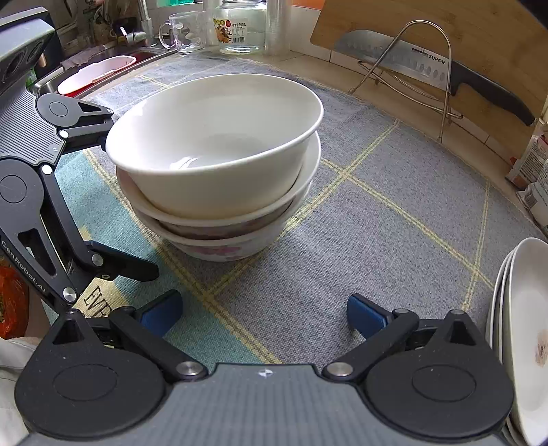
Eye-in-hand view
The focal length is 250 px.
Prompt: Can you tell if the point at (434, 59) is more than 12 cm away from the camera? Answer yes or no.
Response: Yes

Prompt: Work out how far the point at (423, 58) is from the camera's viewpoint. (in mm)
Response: The camera is 217 mm from the point at (423, 58).

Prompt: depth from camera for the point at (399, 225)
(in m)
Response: About 0.185 m from the camera.

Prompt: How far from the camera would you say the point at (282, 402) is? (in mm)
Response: Estimated at 44 mm.

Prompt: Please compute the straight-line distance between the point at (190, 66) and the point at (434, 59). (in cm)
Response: Estimated: 38.6 cm.

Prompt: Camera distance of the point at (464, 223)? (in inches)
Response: Roughly 7.4 in from the viewpoint.

